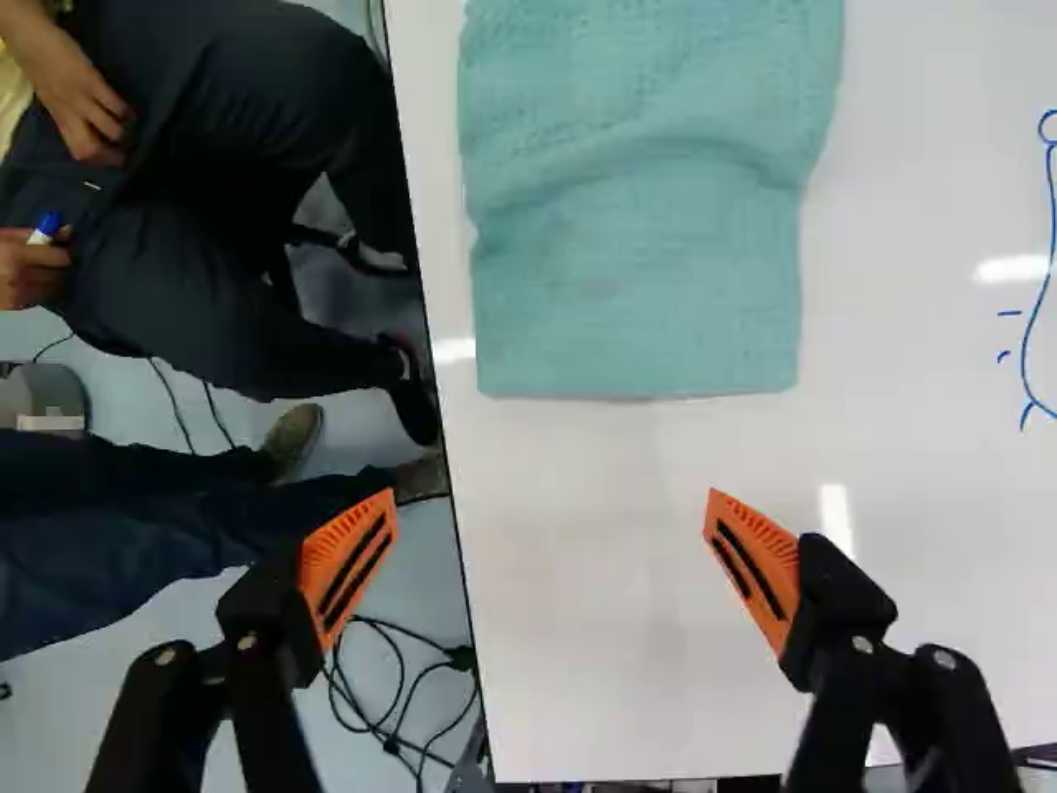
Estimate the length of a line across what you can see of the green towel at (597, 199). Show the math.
True size ≈ 16.6 cm
Edges: (466, 199), (800, 199)
Size in pixels = 800 - 466 = 334 px
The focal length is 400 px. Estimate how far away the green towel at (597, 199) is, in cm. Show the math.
Depth = focal length · true size / size in pixels = 400 · 16.6 / 334 = 19.9 cm
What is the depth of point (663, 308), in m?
0.194
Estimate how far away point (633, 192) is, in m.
0.190
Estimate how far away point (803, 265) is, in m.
0.200
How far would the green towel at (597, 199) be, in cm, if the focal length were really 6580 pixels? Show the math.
Depth = focal length · true size / size in pixels = 6580 · 16.6 / 334 = 327.0 cm
